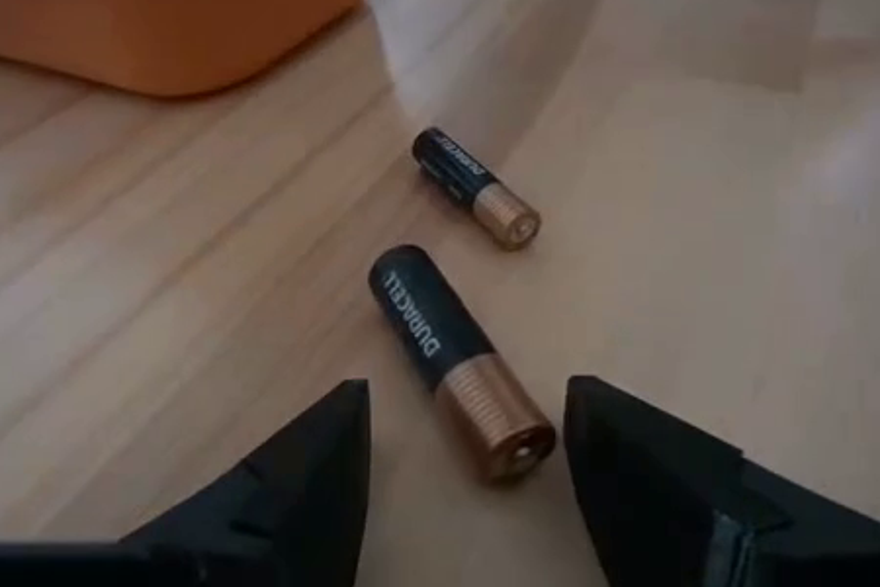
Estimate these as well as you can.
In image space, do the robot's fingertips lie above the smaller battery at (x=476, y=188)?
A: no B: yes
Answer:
A
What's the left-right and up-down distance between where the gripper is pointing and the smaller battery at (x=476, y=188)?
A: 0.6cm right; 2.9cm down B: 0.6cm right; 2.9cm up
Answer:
B
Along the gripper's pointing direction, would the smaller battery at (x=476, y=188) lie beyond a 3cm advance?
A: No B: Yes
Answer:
B
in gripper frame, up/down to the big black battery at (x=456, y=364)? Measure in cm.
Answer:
0.9cm up
